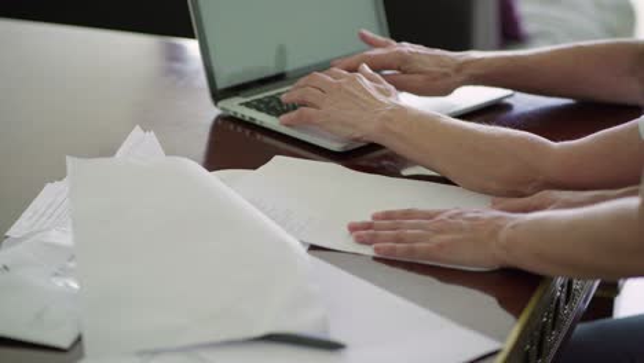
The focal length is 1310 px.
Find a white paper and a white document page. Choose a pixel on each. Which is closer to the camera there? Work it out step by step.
White paper: pixel (339, 198), depth ≈ 141.2 cm
White document page: pixel (180, 260), depth ≈ 121.7 cm
Compare the depths: 121.7 < 141.2
Answer: white document page
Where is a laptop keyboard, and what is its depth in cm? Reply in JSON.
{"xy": [270, 105], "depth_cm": 164.9}
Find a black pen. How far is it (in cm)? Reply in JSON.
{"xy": [304, 341], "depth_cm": 115.1}
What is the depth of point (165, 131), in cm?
159.5
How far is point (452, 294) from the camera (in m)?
1.241
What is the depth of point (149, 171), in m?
1.335
